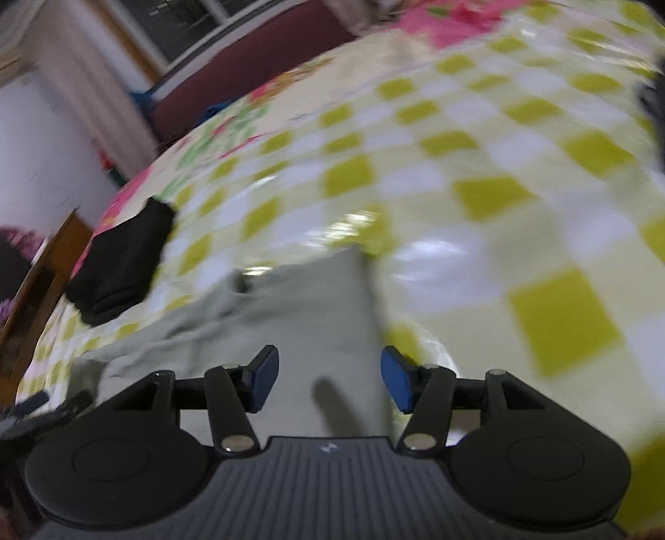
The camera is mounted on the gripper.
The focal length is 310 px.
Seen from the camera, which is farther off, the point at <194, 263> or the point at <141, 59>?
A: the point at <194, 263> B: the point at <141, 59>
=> B
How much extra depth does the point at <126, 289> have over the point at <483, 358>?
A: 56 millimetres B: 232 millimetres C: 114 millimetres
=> B
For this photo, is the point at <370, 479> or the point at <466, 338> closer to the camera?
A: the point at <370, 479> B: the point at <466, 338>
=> A
